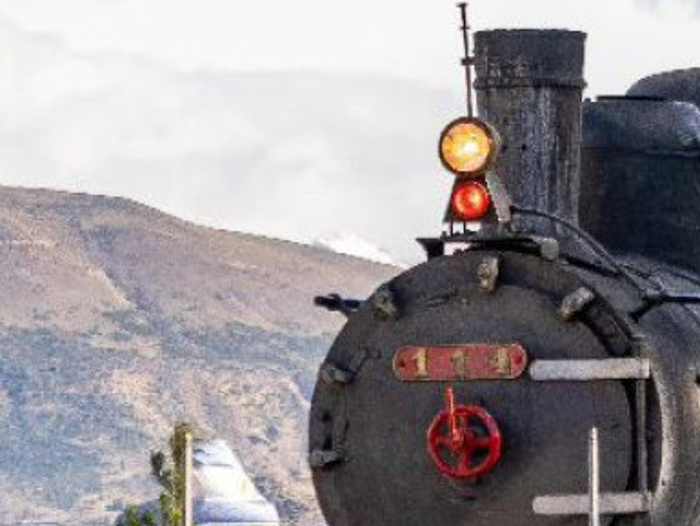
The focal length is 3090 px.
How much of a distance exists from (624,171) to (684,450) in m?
1.50

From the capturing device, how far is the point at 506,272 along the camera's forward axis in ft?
38.9

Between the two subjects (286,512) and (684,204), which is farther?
(286,512)

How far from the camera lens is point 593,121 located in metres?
12.6

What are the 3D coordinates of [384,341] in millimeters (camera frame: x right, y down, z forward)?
(135, 306, 12101)

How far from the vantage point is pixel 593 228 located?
493 inches

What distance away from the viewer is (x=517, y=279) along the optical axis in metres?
11.8

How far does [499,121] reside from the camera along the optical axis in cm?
1225

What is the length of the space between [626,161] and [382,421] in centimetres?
148

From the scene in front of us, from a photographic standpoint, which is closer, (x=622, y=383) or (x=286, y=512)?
(x=622, y=383)

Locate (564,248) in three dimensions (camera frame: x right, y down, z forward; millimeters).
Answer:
(831, -57, 11956)

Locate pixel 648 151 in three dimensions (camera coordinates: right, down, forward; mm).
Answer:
(1206, -450, 12479)

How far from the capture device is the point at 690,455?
11.5 metres

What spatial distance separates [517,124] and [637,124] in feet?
1.96

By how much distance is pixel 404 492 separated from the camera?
11986mm

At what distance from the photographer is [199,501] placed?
1677 inches

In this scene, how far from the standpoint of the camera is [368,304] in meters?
12.1

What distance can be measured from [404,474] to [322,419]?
461 millimetres

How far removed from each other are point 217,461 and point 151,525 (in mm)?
28594

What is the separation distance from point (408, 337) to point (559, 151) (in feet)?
3.16
